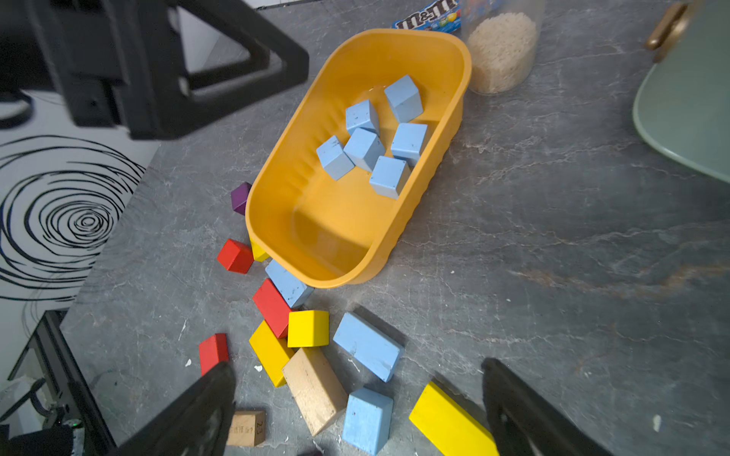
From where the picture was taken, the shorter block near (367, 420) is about 7.7 inches away.
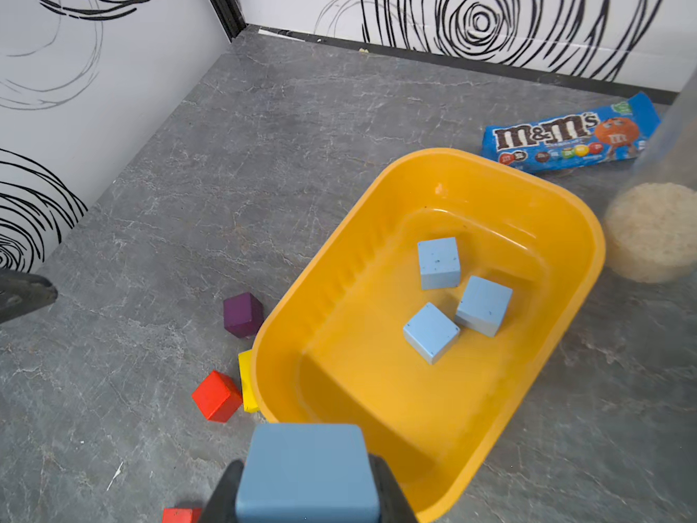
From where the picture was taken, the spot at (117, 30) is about 19.5 inches away.
